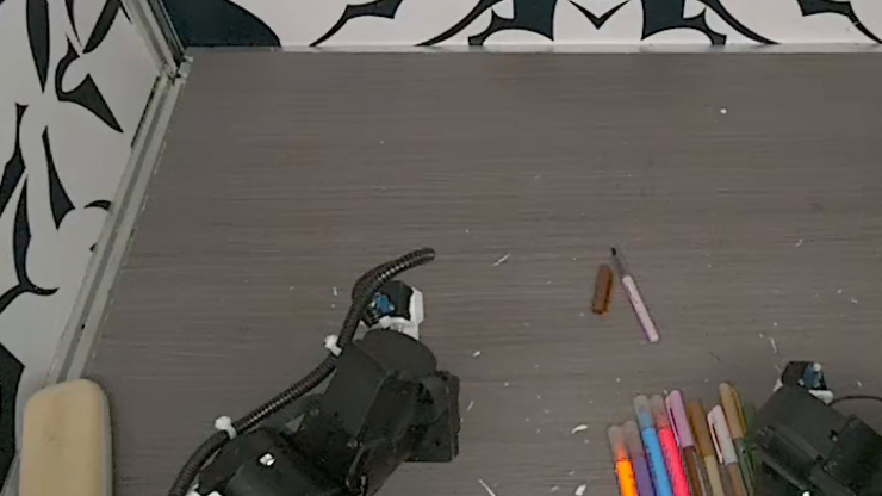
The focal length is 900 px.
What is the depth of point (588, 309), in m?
0.983
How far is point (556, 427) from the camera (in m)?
0.899
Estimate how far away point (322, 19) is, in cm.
123.8
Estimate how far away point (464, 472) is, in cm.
87.5
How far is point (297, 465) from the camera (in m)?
0.589
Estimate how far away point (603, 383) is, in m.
0.933
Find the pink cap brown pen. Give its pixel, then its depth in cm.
(683, 431), 88.9 cm
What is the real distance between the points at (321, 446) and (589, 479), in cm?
33.3
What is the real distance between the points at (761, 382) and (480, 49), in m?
0.600
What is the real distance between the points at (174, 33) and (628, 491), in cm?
86.6
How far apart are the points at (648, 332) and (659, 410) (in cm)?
8.8
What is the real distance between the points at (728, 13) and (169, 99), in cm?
77.5
